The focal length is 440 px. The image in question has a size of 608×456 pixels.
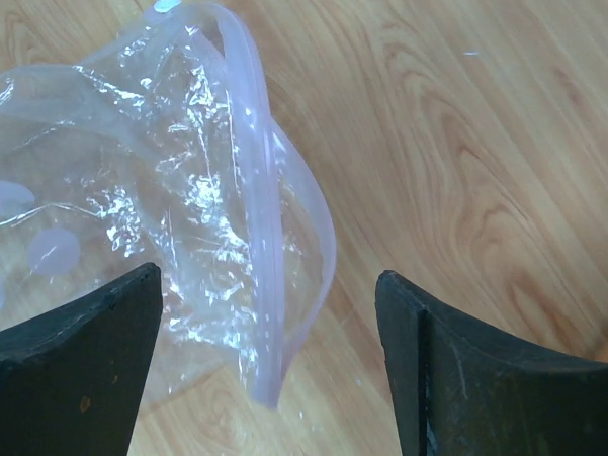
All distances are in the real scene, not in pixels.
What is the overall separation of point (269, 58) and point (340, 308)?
163mm

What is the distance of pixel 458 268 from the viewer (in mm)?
257

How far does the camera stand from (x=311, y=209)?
0.262m

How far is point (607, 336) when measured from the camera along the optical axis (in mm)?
248

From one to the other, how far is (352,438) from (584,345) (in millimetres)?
142

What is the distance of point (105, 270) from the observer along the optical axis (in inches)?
10.85

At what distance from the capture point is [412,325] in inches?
4.14

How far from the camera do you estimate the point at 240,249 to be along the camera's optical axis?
0.262 meters

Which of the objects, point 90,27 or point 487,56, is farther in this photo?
point 90,27

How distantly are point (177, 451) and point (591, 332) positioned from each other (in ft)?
0.841

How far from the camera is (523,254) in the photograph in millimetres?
254

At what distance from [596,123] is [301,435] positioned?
250 millimetres

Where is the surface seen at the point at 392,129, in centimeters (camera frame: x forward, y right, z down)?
(26.4, 5.3, -5.9)

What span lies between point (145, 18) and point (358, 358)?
257 millimetres

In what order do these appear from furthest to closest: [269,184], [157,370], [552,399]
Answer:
[157,370] → [269,184] → [552,399]

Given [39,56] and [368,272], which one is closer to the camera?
[368,272]

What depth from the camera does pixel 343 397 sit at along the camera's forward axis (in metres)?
0.262

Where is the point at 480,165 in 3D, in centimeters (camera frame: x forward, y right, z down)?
(25.8, 10.3, -3.7)

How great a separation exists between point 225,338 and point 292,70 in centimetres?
17.2

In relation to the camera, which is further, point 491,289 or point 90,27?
point 90,27

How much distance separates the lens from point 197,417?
27.1 cm

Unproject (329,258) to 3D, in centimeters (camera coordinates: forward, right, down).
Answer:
(26.1, 1.5, 1.8)

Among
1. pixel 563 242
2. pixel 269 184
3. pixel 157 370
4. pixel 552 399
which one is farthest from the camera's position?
pixel 157 370
